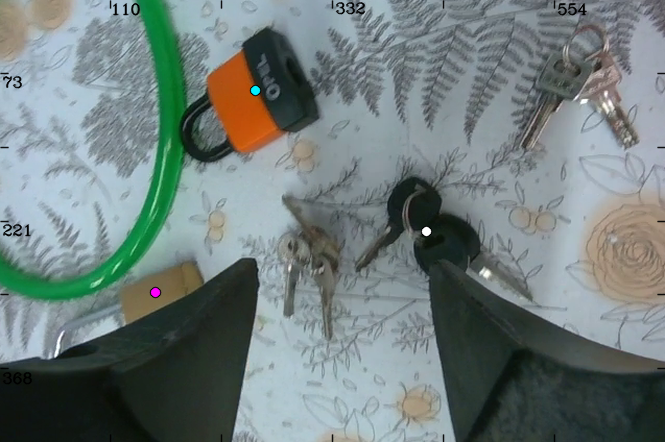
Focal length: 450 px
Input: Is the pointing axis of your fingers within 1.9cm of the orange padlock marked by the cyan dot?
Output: nope
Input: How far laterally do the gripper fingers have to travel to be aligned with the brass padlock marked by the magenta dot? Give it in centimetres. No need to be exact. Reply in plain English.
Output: Around 10cm to the left.
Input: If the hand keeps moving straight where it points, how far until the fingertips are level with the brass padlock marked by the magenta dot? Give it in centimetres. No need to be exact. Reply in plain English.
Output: 4cm or so.
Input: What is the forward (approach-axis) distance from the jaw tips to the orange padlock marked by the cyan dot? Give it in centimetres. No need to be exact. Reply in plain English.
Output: Around 9cm to go.
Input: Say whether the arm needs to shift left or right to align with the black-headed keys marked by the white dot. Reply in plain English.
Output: Pretty sure it's right.
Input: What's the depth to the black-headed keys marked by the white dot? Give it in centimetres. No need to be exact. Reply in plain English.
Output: Estimated at 20cm.
